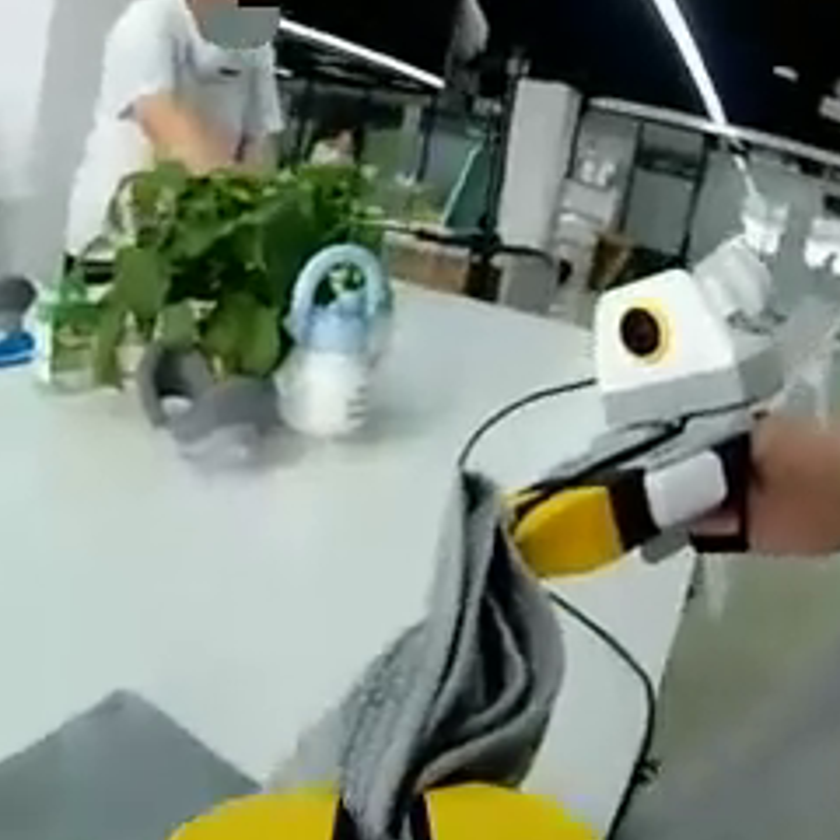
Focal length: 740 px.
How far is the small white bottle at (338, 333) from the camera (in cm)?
80.3
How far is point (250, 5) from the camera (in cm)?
139.4
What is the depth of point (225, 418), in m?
0.702
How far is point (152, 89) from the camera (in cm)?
137.0
